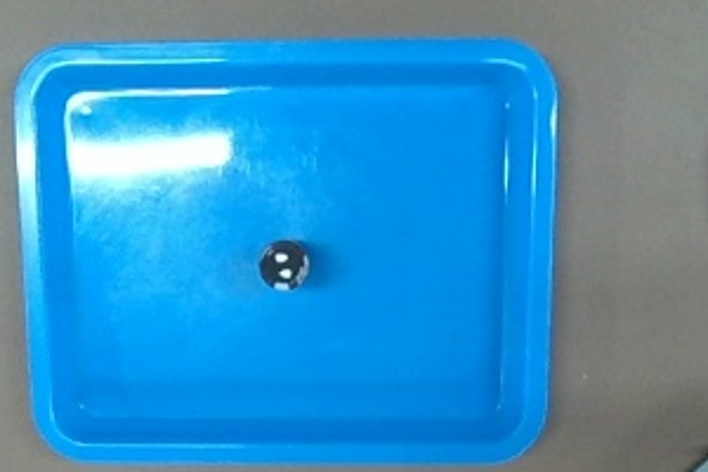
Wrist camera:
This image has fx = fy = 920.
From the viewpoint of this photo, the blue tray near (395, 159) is 23 inches away.
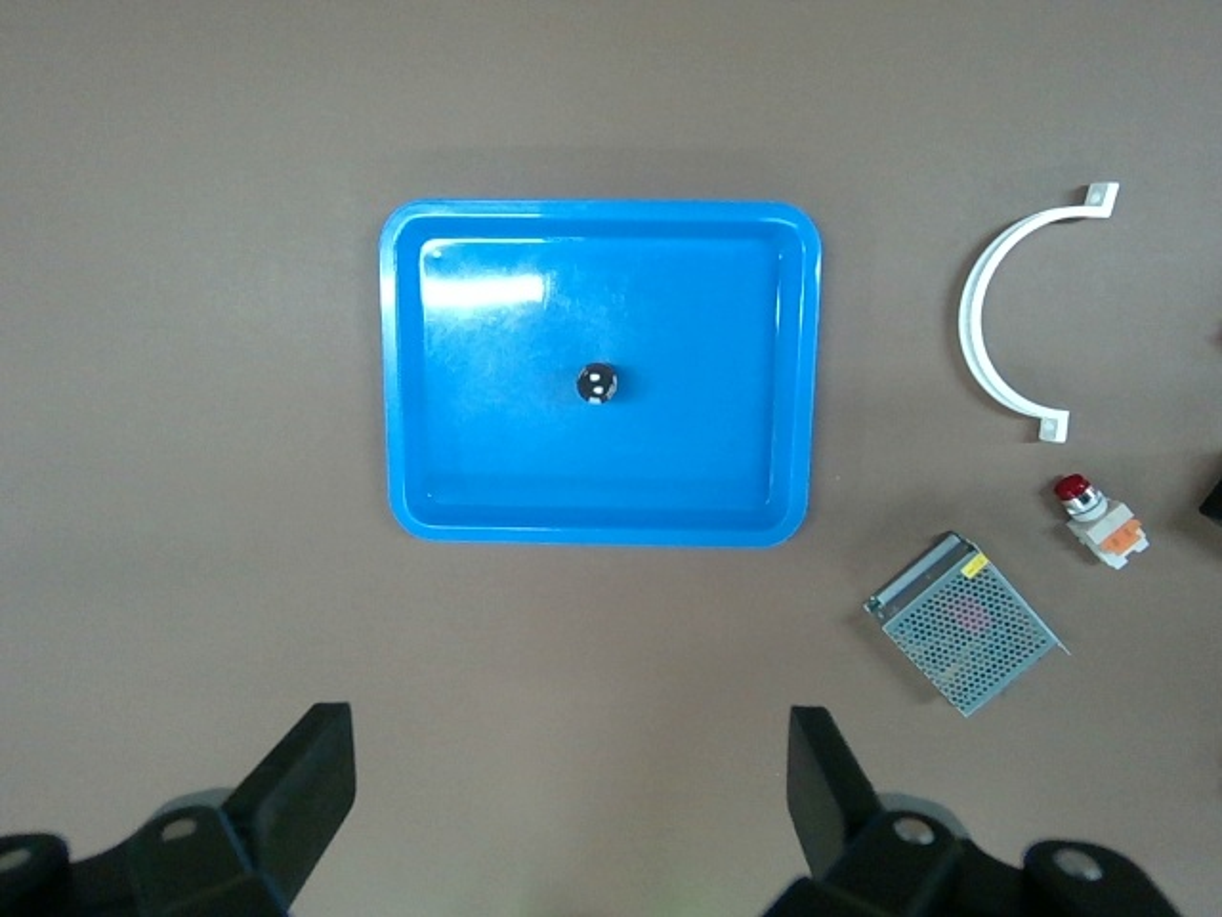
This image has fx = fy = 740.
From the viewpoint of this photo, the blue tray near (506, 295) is 23 inches away.
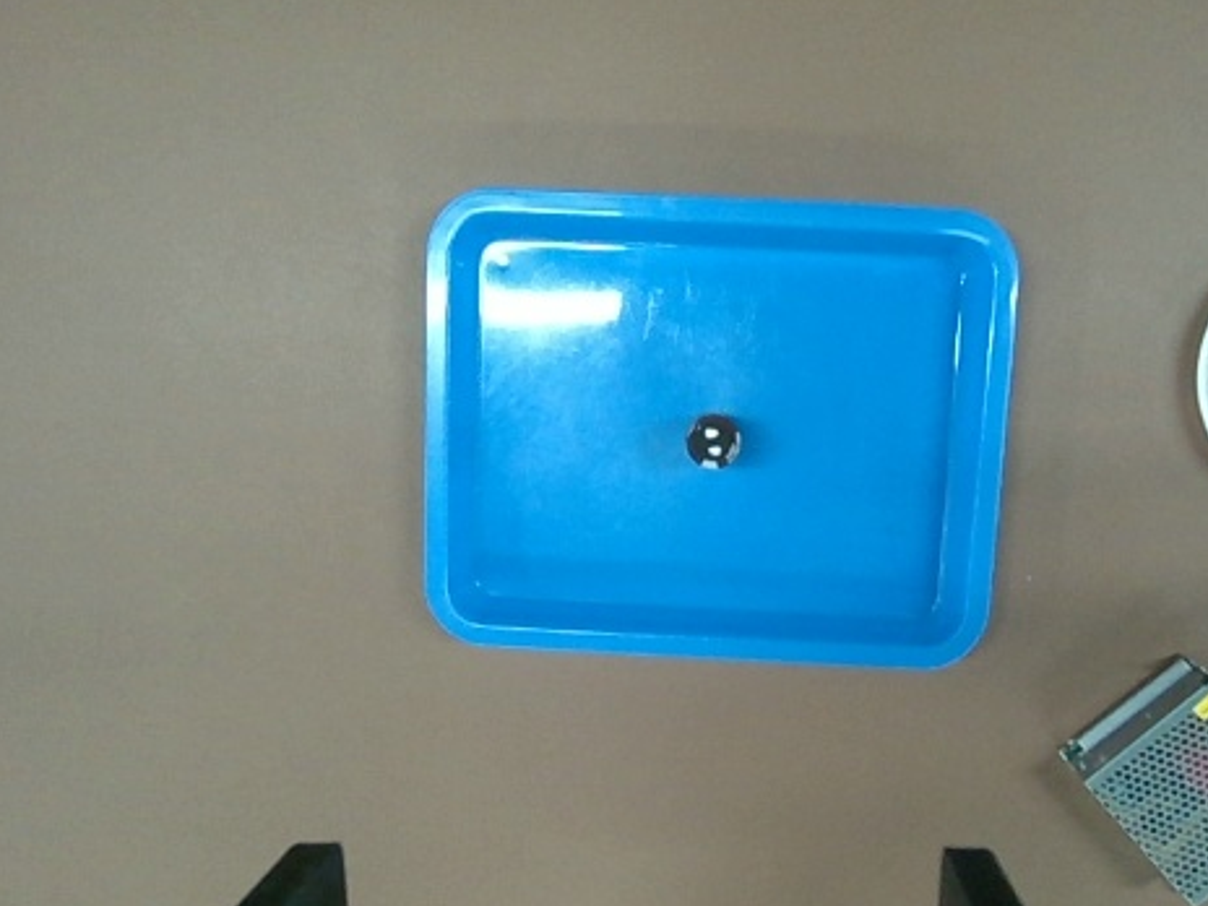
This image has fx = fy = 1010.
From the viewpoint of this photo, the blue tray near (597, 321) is 24 inches away.
